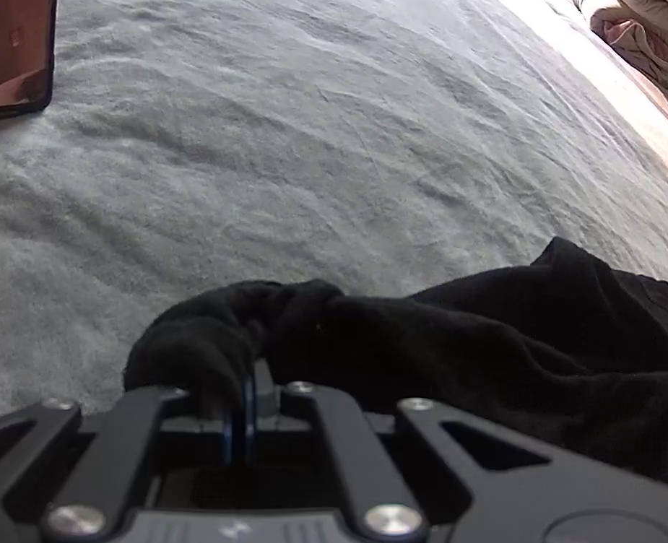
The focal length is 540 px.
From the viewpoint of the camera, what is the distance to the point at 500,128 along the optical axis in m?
0.39

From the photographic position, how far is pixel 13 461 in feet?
0.22

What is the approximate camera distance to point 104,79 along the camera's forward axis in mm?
234

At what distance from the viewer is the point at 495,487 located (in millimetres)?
70

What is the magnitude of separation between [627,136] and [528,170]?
307mm

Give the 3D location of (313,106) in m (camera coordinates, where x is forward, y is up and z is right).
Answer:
(0.293, 0.092, -0.010)

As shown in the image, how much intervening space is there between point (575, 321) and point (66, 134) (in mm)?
240

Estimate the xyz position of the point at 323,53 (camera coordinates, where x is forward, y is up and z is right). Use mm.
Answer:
(352, 149, -4)

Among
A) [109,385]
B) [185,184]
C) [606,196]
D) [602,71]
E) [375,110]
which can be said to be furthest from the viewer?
[602,71]

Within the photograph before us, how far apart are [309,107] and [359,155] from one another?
0.04 meters

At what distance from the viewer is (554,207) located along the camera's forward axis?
34.1 centimetres

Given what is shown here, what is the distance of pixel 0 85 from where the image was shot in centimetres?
19.0

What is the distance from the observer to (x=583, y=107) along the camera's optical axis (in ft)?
1.79

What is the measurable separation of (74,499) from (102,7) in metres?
0.30

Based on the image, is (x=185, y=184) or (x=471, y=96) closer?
(x=185, y=184)

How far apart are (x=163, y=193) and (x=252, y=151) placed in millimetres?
54

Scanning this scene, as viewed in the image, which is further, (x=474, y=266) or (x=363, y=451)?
(x=474, y=266)

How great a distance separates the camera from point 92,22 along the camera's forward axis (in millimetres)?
262

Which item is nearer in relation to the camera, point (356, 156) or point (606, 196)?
point (356, 156)

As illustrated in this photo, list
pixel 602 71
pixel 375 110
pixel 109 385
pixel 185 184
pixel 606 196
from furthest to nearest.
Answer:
pixel 602 71 → pixel 606 196 → pixel 375 110 → pixel 185 184 → pixel 109 385

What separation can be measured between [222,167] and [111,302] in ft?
0.29

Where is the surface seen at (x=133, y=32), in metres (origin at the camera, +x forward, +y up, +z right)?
(0.271, 0.137, -0.110)

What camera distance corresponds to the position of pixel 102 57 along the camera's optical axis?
245 mm
